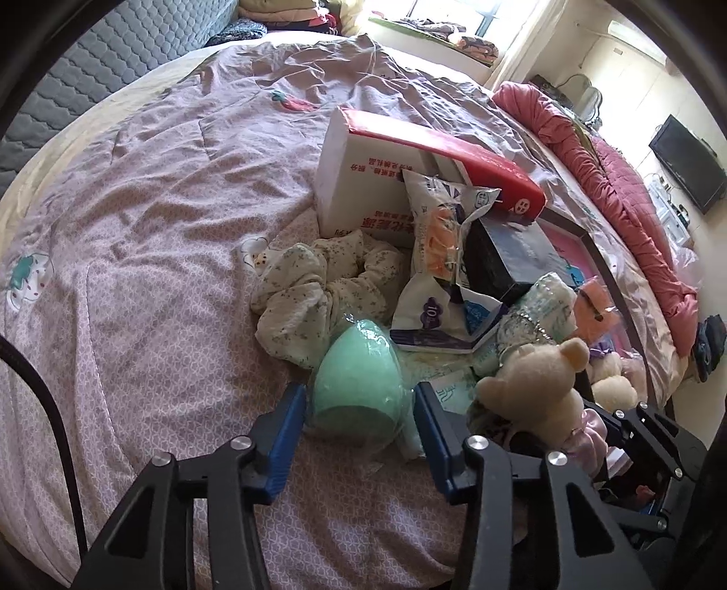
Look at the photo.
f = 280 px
Q1. How far off is the lilac quilt at (136, 227) from whoever took this picture? No need to be exact. Spell it out.
A1. one hundred forty-six millimetres

Q2. What's the difference between how far the point at (471, 264) is and how far the floral cloth at (313, 290) is from the camera? No need to be exact. Spell it out.
A2. forty-three millimetres

Q3. Could you check which is nearer to the camera, the point at (419, 406) or the torn snack bag at (440, 236)?
A3. the point at (419, 406)

